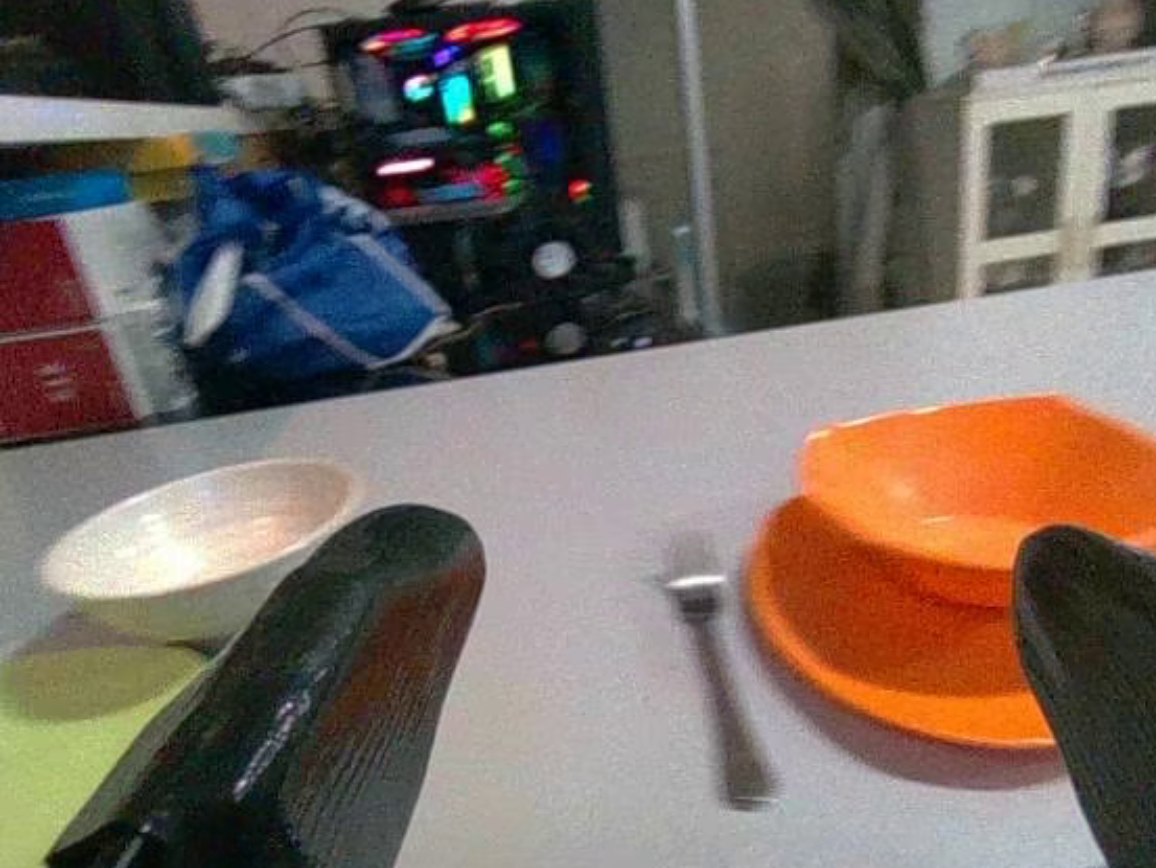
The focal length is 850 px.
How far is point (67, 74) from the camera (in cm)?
93.7
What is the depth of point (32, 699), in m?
0.400
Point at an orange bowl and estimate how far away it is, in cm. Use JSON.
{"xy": [935, 486], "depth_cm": 46.1}
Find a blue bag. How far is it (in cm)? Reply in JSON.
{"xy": [299, 281], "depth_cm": 90.5}
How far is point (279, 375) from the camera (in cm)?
92.1
